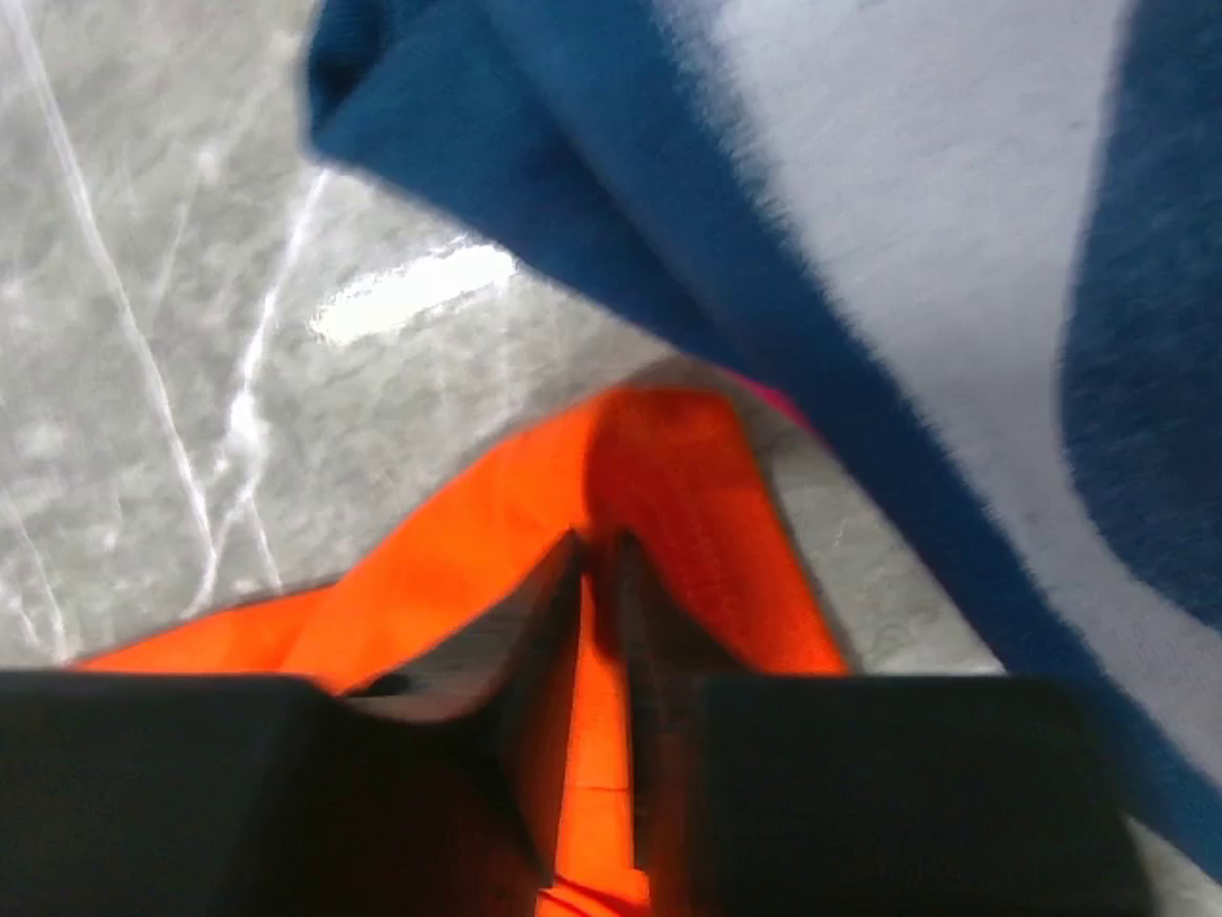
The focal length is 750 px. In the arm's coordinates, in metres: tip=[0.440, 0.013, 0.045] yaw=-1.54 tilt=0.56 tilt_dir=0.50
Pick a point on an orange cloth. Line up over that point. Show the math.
Orange cloth: pixel (655, 463)
Going straight down, the gripper lands at: (601, 545)
Gap right in the image ≈ 0.007 m
Gap up in the image ≈ 0.012 m
Image right, in the arm's axes = (cos(yaw), sin(yaw)) = (cos(-1.54), sin(-1.54)) = (0.031, -1.000)
Image up, in the arm's axes = (-sin(yaw), cos(yaw)) = (1.000, 0.031)
Move = gap right · image right + gap up · image up = 0.007 · (0.031, -1.000) + 0.012 · (1.000, 0.031) = (0.012, -0.007) m
Target = tip + move = (0.440, 0.013) + (0.012, -0.007) = (0.452, 0.006) m
Distance to move = √(0.012² + (-0.007)²) = 0.014 m
Lined up already (within 0.02 m)? 0.014 < 0.02, so yes
